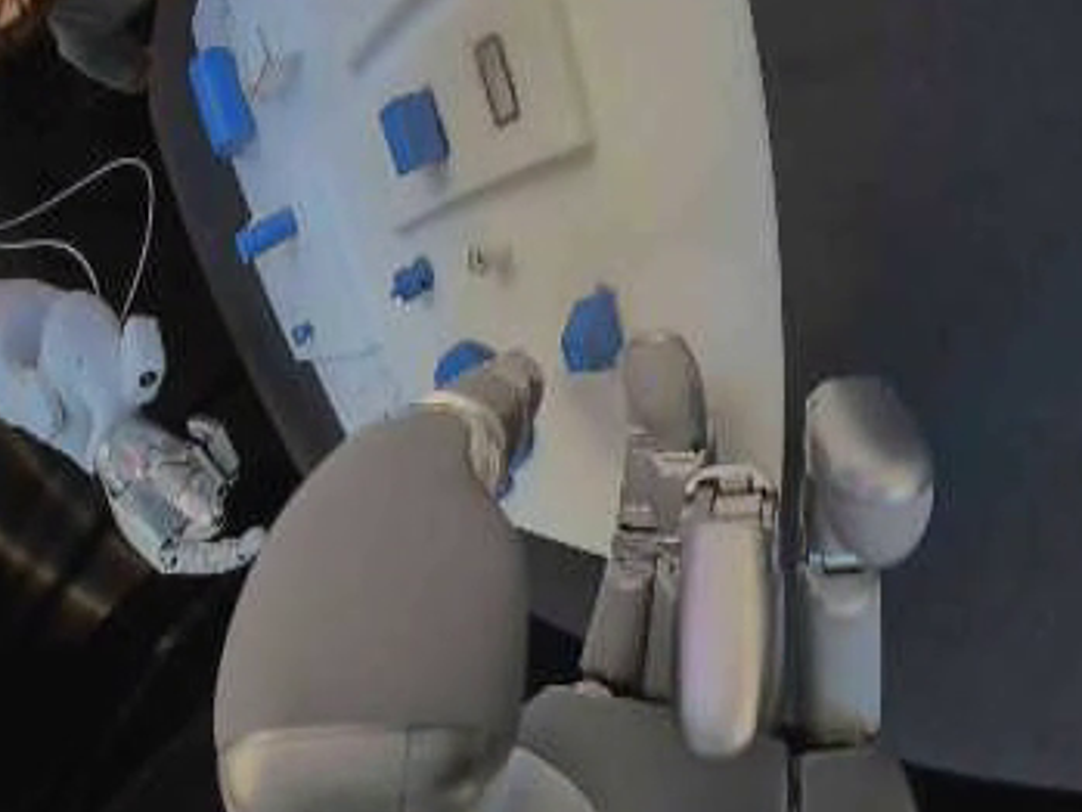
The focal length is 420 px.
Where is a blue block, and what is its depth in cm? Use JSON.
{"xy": [416, 137], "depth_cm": 12.6}
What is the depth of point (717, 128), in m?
0.096
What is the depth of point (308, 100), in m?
0.168
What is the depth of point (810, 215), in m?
0.094
